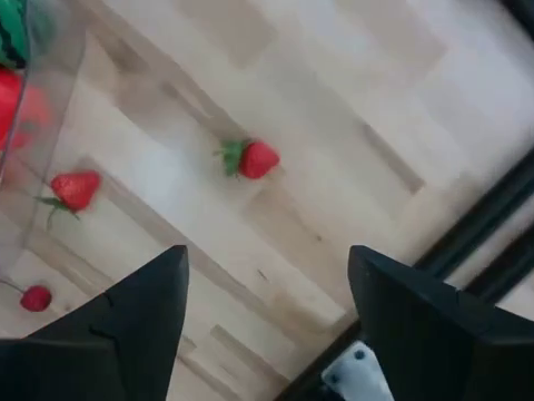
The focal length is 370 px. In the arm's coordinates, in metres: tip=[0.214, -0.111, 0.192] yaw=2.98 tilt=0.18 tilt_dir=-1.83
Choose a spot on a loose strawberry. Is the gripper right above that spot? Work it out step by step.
Loose strawberry: at (254, 158)
Going straight down, the gripper lands at: (253, 181)
Offset right in the picture ≈ 0.000 m
Offset up in the picture ≈ 0.018 m
Picture right, in the arm's axes = (cos(yaw), sin(yaw)) = (cos(2.98), sin(2.98)) = (-0.987, 0.161)
Picture up, in the arm's axes = (-sin(yaw), cos(yaw)) = (-0.161, -0.987)
Move = offset right × picture right + offset up × picture up = 0.000 × (-0.987, 0.161) + 0.018 × (-0.161, -0.987) = (-0.003, -0.018) m
Target = tip + move = (0.214, -0.111) + (-0.003, -0.018) = (0.211, -0.129) m
Distance to move = √((-0.003)² + (-0.018)²) = 0.018 m
Lined up (within 0.02 m)? 0.018 < 0.02, so yes
